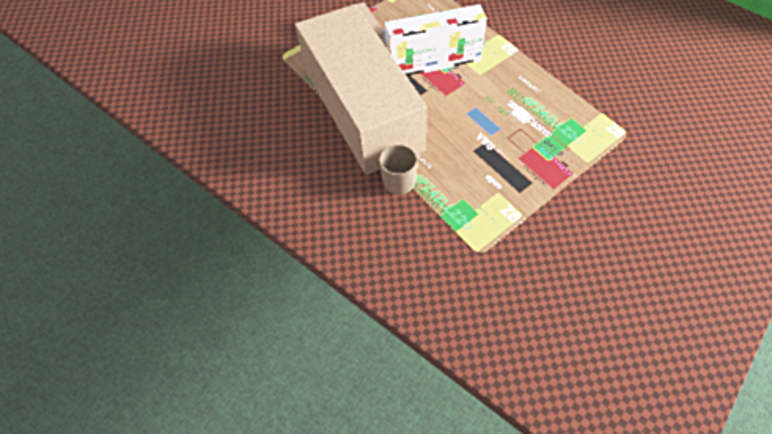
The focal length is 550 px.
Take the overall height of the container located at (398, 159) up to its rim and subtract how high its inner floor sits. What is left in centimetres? 4.7
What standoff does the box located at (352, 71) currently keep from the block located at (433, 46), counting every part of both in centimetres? 2.0
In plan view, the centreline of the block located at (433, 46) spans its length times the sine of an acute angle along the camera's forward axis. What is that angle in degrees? 15
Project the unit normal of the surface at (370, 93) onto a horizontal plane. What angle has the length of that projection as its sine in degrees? 0
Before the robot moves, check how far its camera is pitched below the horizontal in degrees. 60
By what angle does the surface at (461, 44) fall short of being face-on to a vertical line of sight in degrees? 90
